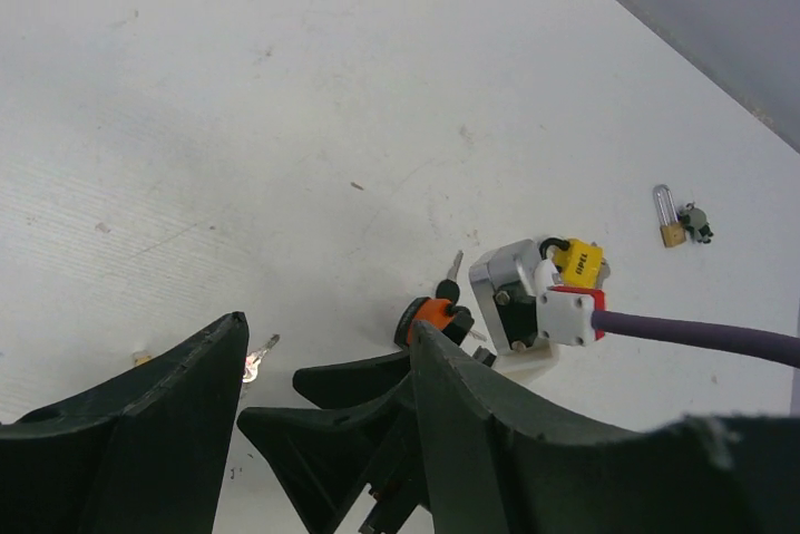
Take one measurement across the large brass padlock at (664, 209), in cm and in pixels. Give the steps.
True size ≈ 7.4 cm
Opposite edges: (657, 186), (677, 246)
Apparent size = √((677 − 657)² + (246 − 186)²) = 63 px
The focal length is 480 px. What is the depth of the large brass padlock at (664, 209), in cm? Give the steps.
Depth = focal length × true size ÷ apparent size = 480 × 7.4 ÷ 63 = 56.4 cm
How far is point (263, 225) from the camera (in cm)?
36.4
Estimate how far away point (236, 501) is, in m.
0.341
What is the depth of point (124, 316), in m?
0.320
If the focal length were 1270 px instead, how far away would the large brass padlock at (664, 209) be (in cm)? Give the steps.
Depth = focal length × true size ÷ apparent size = 1270 × 7.4 ÷ 63 = 149.2 cm
